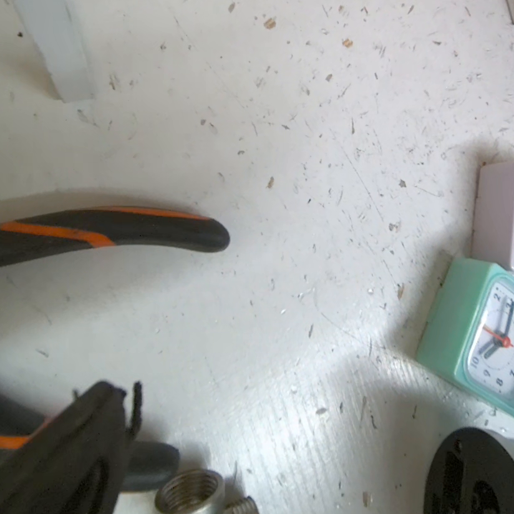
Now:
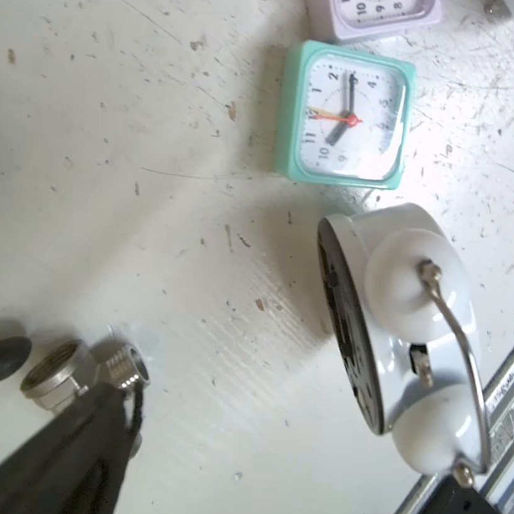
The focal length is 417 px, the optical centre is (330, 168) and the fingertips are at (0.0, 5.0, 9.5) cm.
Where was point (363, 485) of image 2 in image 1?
out of view
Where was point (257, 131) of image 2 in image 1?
[412, 317]
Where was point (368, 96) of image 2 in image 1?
out of view
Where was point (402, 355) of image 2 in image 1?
out of view
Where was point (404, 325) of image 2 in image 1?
out of view
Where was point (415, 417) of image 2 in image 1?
out of view
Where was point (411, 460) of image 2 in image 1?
out of view
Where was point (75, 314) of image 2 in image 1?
[215, 438]
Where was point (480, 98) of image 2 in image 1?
out of view
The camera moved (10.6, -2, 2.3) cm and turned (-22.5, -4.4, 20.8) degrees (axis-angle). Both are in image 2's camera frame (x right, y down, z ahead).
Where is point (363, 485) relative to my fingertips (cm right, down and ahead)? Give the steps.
Same point in image 1: out of view, so can't triangulate
Depth by eye ≈ 24.1 cm
Right of the camera ≈ 1.9 cm
Down from the camera ≈ 17.2 cm
Offset = (right, down, depth) - fingertips = (1.9, 17.2, 24.1) - (0.0, 5.0, 9.5) = (1.9, 12.2, 14.6) cm
If I closed now, would that point be between the fingertips? no
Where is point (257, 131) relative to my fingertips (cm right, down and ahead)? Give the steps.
Same point in image 1: (412, 317)
Lens distortion: small
Corrected for the turn = (412, 317) rotated by (22.5, 4.4, -20.8) degrees = (459, 109)
Disparity in x = 459 - 257 = 202 px
Pixels from centre = 459 - 330 = 129 px
Depth = (focal length × move right - pixels from centre × move ahead) / disparity = (417 × 10.6 - 129 × 2.3) / 202 = (4420.2 - 296.7) / 202 = 4123.5 / 202 = 20.4 cm
Right of the camera = (x - centre x) × depth / focal length = (257 - 330) × 20.4 / 417 = -3.6 cm
Down from the camera = (y - centre y) × depth / focal length = (131 - 168) × 20.4 / 417 = -1.8 cm
Offset = (right, down, depth) - fingertips = (-3.6, -1.8, 20.4) - (0.0, 5.0, 9.5) = (-3.6, -6.8, 10.9) cm
If I closed now, would that point be between the fingertips? no
